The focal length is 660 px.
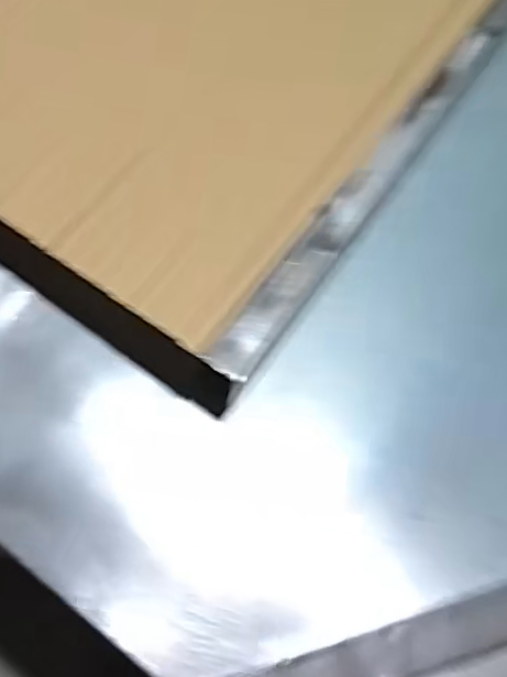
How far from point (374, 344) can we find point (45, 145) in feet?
1.293

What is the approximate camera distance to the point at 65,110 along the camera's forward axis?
0.681 m

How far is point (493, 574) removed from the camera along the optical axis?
597 millimetres

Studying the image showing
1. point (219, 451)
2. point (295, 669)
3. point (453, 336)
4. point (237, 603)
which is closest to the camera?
point (295, 669)

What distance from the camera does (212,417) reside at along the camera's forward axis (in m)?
0.635

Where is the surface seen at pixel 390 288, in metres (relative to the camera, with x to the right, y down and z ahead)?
(0.137, -0.051, 0.718)

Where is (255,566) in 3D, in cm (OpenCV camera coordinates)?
(0.0, 20.1, 58.7)

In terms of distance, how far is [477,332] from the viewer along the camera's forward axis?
713 mm

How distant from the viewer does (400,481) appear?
2.117 feet

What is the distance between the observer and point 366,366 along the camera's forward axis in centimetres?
69.0

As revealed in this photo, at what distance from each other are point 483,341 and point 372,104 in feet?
0.874

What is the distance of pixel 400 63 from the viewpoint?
745 millimetres

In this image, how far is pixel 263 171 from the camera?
0.675 m

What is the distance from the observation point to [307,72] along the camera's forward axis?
2.365ft

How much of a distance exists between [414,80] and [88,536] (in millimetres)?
565

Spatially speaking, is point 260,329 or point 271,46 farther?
point 271,46

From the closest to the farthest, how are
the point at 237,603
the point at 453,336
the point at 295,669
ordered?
the point at 295,669 < the point at 237,603 < the point at 453,336

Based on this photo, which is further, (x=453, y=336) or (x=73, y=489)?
(x=453, y=336)

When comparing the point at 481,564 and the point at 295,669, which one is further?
the point at 481,564

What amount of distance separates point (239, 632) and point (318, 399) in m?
0.228

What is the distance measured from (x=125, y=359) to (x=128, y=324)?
3.5 centimetres

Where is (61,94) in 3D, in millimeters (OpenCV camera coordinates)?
(-206, -261, 686)

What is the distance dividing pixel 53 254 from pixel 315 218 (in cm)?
24.9
